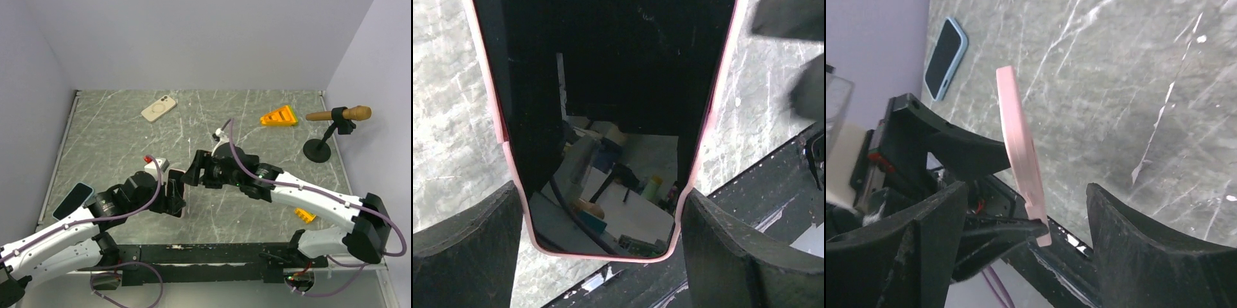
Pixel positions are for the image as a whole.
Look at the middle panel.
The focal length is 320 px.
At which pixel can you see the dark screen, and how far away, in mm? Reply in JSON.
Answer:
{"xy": [602, 84], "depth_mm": 103}

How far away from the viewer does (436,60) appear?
214 mm

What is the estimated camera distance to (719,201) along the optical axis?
0.332 metres

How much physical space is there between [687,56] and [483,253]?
0.085 m

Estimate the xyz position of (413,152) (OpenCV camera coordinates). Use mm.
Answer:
(-136, -1, 212)

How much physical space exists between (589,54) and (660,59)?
0.022 metres

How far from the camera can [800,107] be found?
0.211ft

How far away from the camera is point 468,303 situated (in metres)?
0.088

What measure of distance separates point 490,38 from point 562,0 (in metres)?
0.023

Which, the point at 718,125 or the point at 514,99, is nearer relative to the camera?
the point at 514,99

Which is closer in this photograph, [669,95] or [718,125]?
[669,95]

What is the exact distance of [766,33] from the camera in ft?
0.397

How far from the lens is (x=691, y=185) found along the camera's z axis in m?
0.127

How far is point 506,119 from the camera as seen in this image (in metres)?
0.106

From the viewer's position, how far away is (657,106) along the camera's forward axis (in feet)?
0.349

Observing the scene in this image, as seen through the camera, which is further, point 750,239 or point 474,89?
point 474,89

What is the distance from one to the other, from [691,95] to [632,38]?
2.5 cm

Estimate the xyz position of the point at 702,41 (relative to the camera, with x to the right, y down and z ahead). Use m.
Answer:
(0.024, -0.032, 0.090)
